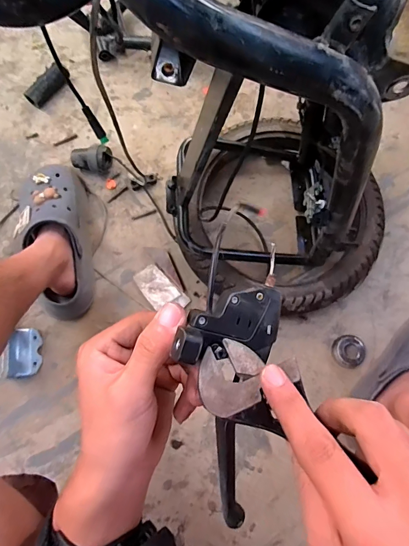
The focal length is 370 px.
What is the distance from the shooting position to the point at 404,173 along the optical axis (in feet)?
2.38

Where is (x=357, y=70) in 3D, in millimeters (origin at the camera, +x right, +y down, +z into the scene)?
(102, -135, 242)

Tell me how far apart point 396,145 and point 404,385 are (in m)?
0.48

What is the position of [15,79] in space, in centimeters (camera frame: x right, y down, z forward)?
(-38.7, -39.5, 74.5)

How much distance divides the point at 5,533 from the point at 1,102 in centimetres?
73.4

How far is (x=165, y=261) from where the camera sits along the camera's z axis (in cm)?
65.2

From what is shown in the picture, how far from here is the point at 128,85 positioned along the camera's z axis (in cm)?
75.5

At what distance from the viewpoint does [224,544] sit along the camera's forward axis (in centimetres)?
54.3

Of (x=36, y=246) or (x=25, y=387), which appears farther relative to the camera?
(x=25, y=387)

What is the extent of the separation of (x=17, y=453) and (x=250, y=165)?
2.084 feet

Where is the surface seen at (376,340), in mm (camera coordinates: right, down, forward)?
(296, 116, 628)

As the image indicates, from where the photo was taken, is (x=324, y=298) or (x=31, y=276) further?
(x=324, y=298)

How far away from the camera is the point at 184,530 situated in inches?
21.56

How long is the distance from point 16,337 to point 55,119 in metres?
0.43

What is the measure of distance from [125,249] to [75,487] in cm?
47.4

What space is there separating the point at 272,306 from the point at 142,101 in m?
0.66

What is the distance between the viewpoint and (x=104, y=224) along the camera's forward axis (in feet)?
2.20

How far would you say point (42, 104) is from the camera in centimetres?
72.7

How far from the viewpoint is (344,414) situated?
18.0cm

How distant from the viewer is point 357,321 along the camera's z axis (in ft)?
2.09

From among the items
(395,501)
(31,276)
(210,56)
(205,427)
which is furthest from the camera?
(205,427)

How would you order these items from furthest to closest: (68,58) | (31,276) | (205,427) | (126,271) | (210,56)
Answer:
(68,58) → (126,271) → (205,427) → (31,276) → (210,56)
